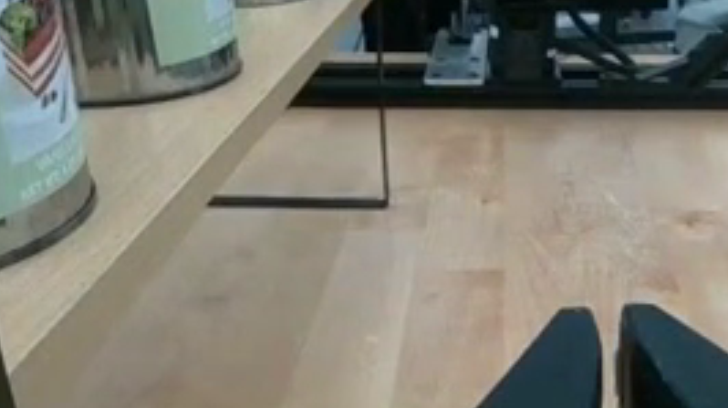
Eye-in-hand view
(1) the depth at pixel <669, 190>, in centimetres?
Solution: The range from the camera to pixel <669, 190> is 57 centimeters.
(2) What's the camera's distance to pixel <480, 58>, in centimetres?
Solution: The z-distance from the camera to pixel <480, 58> is 80 centimeters.
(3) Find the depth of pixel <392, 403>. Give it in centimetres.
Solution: In camera coordinates, pixel <392, 403> has a depth of 39 centimeters.
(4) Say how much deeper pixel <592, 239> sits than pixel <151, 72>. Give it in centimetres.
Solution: Compared with pixel <151, 72>, pixel <592, 239> is farther from the lens by 22 centimeters.
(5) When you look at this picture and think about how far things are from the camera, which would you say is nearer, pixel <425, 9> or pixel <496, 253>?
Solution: Looking at pixel <425, 9> and pixel <496, 253>, what sits nearer the lens is pixel <496, 253>.
